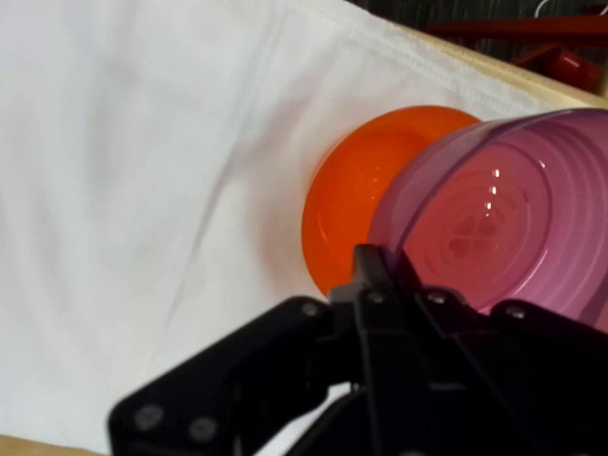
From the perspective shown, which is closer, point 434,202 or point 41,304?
point 434,202

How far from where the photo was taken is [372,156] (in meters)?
0.26

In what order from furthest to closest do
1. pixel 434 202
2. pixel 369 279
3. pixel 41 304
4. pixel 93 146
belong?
pixel 41 304
pixel 93 146
pixel 434 202
pixel 369 279

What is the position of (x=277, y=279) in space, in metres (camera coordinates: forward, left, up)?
(0.282, 0.016, -0.031)

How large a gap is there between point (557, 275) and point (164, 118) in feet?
0.67

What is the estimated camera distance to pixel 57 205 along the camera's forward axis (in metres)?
0.24

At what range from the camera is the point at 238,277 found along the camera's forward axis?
277 mm

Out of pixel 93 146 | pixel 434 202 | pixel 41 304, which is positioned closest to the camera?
pixel 434 202

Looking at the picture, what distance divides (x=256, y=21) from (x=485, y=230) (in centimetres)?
15.2

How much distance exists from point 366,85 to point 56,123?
0.16 metres

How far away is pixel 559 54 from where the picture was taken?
130.6cm

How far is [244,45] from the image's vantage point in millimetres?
238

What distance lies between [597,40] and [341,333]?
83.1cm

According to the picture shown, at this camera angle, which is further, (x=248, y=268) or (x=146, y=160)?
(x=248, y=268)

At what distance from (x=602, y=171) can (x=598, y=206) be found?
0.02 meters

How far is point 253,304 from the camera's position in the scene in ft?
0.93

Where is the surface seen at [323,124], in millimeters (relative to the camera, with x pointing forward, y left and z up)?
(257, -11, 57)

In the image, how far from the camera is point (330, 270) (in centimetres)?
26.9

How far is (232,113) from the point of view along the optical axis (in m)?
0.25

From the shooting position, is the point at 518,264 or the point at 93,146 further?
the point at 93,146

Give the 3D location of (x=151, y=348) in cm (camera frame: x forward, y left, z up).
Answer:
(28.2, 9.3, -7.3)

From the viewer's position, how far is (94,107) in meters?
0.23

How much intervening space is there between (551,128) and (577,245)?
58 mm
